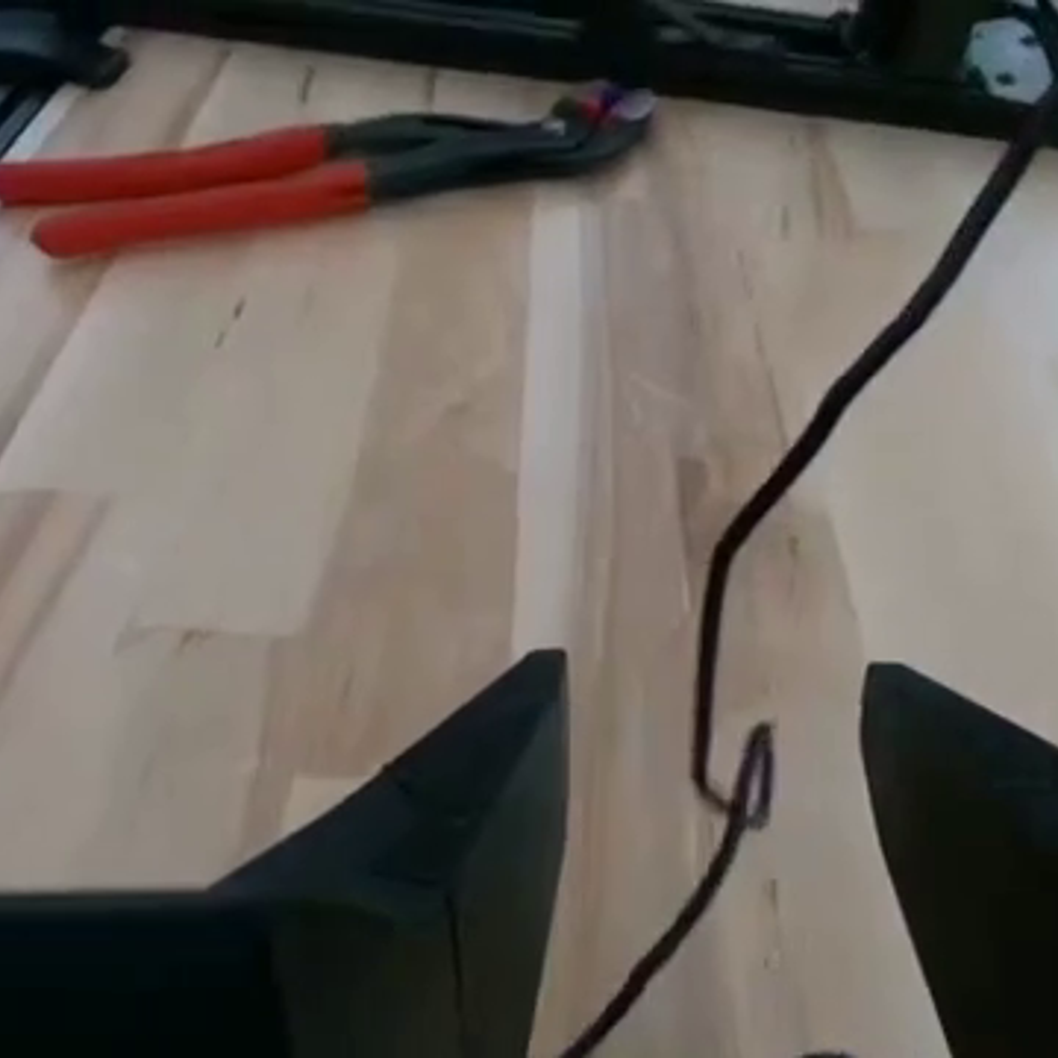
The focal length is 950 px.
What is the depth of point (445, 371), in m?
0.285
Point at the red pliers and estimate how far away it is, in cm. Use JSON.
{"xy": [298, 174], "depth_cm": 33.8}
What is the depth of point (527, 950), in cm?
8.4
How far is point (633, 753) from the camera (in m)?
0.210
